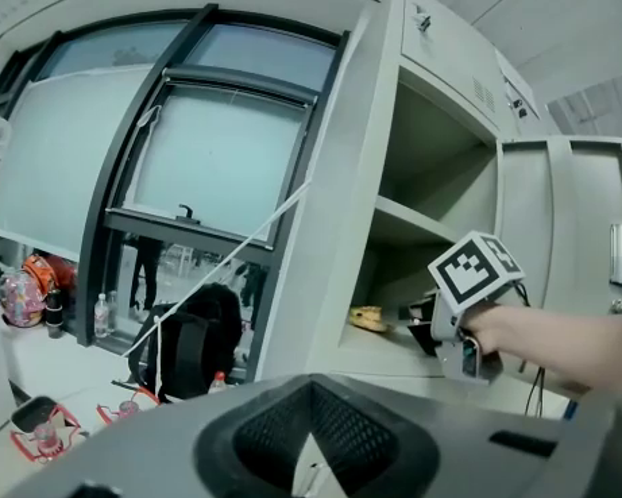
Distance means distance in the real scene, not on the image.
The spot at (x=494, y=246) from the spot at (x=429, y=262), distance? 27.8 cm
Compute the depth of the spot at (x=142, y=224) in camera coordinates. 76.8 cm
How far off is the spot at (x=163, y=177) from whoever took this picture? 84.8 cm
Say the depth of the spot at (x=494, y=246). 18.1 cm
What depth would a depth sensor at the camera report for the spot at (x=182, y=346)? 51.1 cm
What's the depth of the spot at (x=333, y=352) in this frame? 20.7 cm
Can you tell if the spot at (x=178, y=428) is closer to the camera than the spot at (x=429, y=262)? Yep
